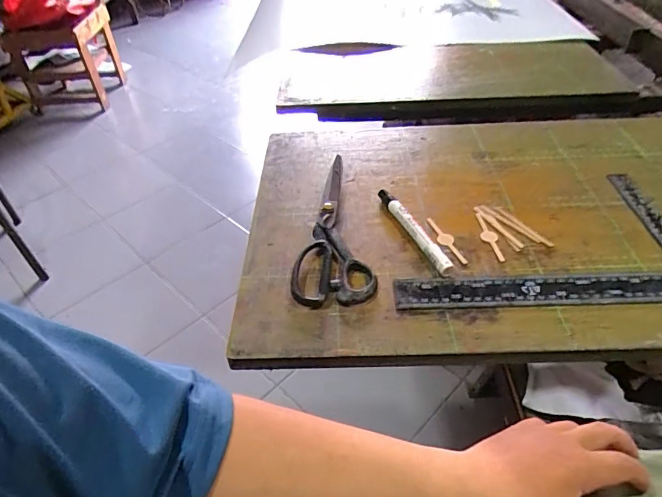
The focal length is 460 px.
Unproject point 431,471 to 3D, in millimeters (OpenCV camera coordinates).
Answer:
(61, 135, 278)

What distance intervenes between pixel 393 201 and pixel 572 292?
0.684ft

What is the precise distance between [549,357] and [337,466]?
22.4 cm

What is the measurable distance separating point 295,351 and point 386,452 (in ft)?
0.46

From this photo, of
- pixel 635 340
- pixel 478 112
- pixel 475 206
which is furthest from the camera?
pixel 478 112

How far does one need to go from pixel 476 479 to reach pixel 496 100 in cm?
67.6

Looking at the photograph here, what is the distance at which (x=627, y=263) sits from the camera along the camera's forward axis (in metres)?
0.47

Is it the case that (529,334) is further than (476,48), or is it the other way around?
(476,48)

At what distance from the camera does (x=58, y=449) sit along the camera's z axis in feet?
0.68

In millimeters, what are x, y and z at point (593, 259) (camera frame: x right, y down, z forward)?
(269, 11, 469)

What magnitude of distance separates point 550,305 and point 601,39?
3.136ft

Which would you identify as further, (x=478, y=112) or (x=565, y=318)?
(x=478, y=112)

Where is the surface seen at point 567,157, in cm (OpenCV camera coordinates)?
(31.8, -12.2, 61.3)

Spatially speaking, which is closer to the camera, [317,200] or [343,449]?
[343,449]

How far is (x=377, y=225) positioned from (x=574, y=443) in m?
0.30

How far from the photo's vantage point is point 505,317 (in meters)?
0.42

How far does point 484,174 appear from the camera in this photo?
0.60m

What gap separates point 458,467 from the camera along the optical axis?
11.01 inches

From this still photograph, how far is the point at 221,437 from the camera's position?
27.2 cm

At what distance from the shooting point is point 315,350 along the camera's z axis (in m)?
0.40

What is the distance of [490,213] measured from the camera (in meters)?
0.53

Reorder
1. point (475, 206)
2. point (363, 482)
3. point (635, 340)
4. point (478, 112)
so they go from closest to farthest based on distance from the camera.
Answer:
1. point (363, 482)
2. point (635, 340)
3. point (475, 206)
4. point (478, 112)

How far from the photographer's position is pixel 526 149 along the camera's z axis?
24.83 inches
